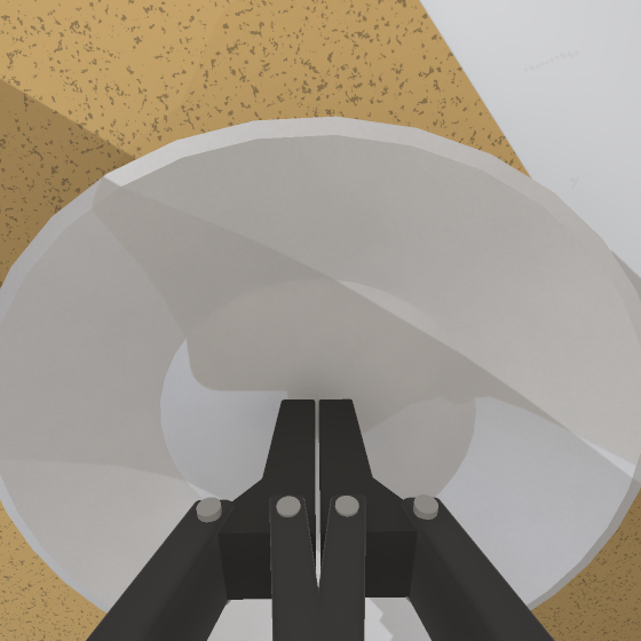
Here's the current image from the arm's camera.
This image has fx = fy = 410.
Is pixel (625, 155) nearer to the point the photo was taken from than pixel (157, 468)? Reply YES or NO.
YES.
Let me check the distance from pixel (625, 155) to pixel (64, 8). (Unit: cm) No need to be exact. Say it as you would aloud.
Thirteen centimetres.
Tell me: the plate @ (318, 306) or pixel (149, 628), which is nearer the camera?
Pixel (149, 628).
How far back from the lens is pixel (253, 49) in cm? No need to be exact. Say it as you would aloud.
Nine centimetres.
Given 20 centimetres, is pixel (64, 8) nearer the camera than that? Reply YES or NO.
YES.
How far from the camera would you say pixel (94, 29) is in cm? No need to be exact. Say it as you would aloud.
Nine centimetres.
